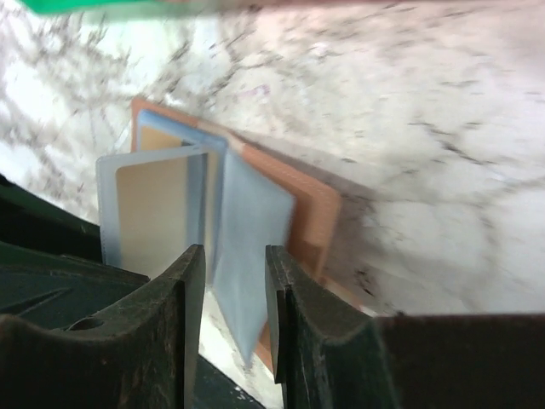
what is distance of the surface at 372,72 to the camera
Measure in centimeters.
14.2 centimeters.
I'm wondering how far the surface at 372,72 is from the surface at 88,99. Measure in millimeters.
216 millimeters.
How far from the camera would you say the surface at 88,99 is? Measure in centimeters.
26.6 centimeters.
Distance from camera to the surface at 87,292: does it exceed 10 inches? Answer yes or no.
No.
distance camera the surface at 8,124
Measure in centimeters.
37.6 centimeters.
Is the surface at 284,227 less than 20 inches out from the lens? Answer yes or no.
Yes.
